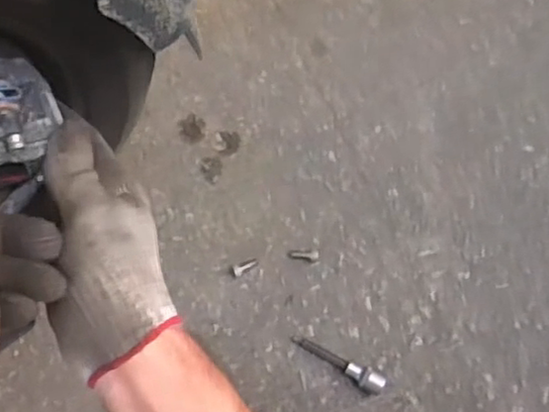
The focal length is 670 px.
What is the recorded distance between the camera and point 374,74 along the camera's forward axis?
2.518 ft

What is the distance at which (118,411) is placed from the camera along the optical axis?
1.109 ft

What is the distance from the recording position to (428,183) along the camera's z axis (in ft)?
2.41

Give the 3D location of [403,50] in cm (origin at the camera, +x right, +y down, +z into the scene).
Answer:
(14.8, -18.0, 78.0)

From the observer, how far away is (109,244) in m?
0.32

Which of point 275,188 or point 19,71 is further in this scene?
point 275,188

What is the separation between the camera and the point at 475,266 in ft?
2.34

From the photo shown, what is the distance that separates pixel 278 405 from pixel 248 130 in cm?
29.4

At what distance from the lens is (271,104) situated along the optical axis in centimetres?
75.0

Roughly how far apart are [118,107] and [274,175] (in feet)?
0.88

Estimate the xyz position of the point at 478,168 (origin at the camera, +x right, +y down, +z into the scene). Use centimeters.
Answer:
(22.6, -4.1, 75.2)

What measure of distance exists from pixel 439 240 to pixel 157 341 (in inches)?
17.86

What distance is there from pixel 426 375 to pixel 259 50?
400mm

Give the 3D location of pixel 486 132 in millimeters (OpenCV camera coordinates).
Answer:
(237, -83, 761)

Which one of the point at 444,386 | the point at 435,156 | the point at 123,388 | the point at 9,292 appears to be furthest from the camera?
the point at 435,156

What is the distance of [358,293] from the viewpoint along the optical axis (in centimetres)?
68.8

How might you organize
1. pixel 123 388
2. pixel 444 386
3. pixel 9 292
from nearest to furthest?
pixel 9 292 → pixel 123 388 → pixel 444 386

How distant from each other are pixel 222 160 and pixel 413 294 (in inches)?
9.74

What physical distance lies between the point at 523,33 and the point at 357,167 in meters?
0.27

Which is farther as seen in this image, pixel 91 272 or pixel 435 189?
pixel 435 189

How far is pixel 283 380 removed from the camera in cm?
65.9

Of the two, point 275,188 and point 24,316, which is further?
point 275,188

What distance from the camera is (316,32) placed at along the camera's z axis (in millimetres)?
783
